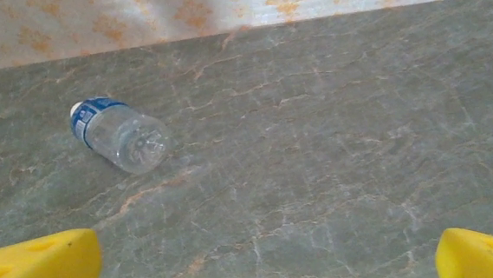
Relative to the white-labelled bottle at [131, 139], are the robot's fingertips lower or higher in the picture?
The robot's fingertips are lower in the picture.
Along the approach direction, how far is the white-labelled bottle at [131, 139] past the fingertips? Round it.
The white-labelled bottle at [131, 139]: 24 centimetres.
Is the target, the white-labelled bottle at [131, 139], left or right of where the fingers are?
Left for the white-labelled bottle at [131, 139].
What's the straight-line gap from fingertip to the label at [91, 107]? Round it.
Something like 37 centimetres.
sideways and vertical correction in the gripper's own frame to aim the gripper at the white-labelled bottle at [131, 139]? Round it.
Move the gripper 14 centimetres left and 10 centimetres down.
